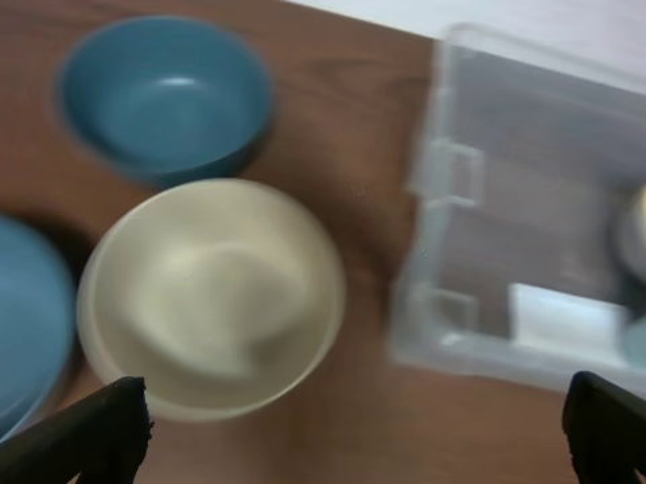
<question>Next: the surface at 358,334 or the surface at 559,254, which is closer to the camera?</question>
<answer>the surface at 358,334</answer>
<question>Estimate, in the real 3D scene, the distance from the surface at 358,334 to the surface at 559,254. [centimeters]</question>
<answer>around 23.4 centimeters</answer>
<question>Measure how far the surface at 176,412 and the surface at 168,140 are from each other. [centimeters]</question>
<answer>around 26.0 centimeters</answer>
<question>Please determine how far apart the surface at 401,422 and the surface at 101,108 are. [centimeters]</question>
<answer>around 38.3 centimeters</answer>
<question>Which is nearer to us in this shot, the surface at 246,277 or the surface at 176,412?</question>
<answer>the surface at 176,412</answer>
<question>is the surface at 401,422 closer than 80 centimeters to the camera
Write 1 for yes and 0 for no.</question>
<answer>1</answer>
